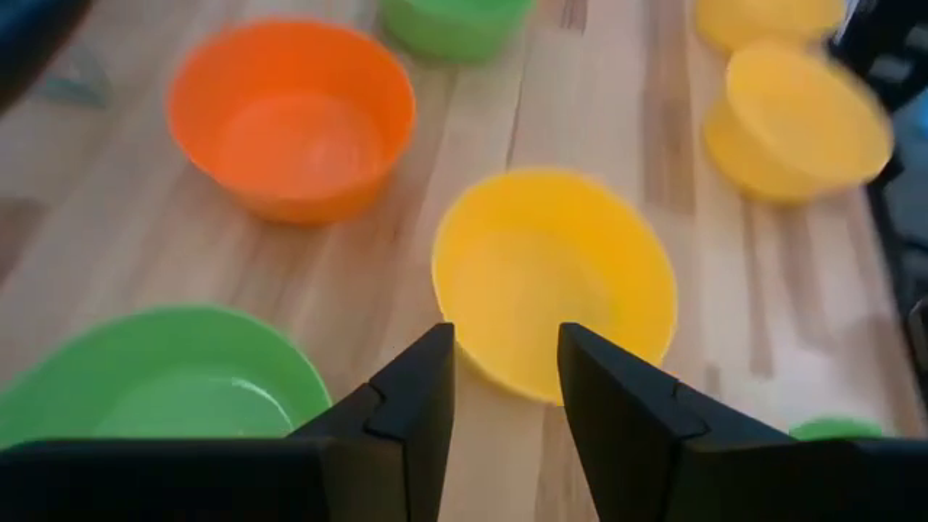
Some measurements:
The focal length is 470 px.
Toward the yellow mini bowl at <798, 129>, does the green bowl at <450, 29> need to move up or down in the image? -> Down.
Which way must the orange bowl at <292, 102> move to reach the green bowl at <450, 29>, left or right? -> Right.
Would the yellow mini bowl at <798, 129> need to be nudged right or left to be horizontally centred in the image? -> Left.
